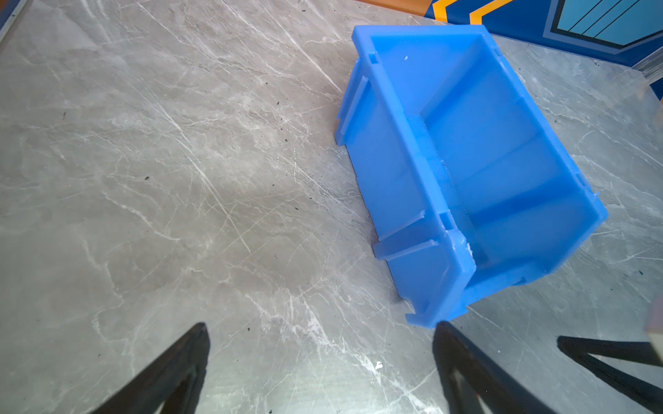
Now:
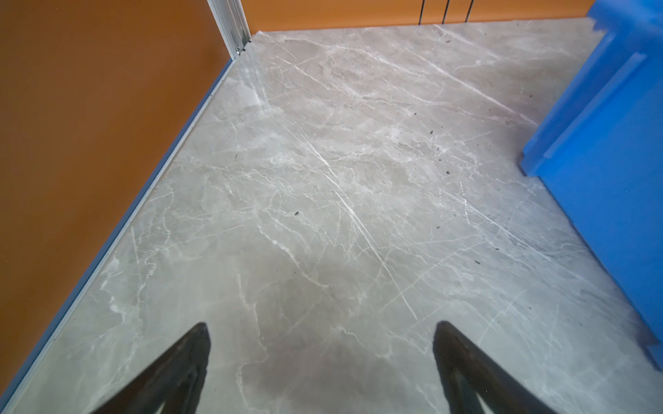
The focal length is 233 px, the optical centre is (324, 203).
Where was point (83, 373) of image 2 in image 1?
out of view
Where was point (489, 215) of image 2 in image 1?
[309, 174]
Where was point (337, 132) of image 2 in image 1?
[190, 95]
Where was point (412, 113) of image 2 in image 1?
[264, 82]
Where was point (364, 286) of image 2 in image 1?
[211, 235]
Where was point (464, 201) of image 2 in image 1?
[294, 163]
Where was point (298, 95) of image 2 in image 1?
[143, 44]
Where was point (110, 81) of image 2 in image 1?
out of view
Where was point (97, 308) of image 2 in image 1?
out of view
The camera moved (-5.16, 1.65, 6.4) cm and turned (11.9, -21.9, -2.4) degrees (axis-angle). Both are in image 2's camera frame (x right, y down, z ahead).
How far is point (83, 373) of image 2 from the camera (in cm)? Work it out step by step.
Same point in image 1: out of view, so can't triangulate
Depth: about 17.0 cm
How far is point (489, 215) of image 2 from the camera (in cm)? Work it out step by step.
Same point in image 1: (309, 174)
Lens distortion: small
With the camera's turn undone = (309, 174) rotated by (-11.9, 21.9, 2.4) degrees = (401, 224)
Disparity in x = 401 - 489 = -88 px
Pixels from centre = 401 - 324 = 77 px
Depth = (focal length * move right - pixels from centre * move ahead) / disparity = (233 * (-5.16) - 77 * 6.4) / (-88) = (-1202.28 - 492.8) / (-88) = -1695.08 / (-88) = 19.3 cm
